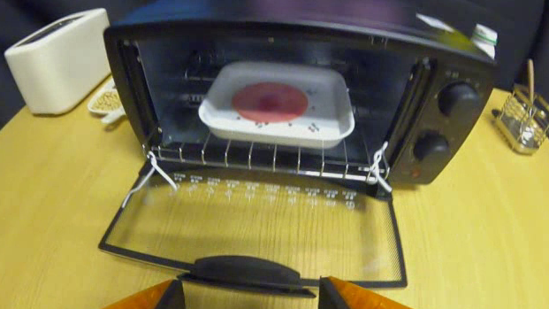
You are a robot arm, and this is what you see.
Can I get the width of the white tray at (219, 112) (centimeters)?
14.6 cm

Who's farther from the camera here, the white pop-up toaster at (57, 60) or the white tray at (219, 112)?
The white pop-up toaster

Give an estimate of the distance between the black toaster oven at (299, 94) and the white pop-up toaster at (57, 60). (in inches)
14.4 in

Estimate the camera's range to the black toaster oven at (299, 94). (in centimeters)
28.6 cm

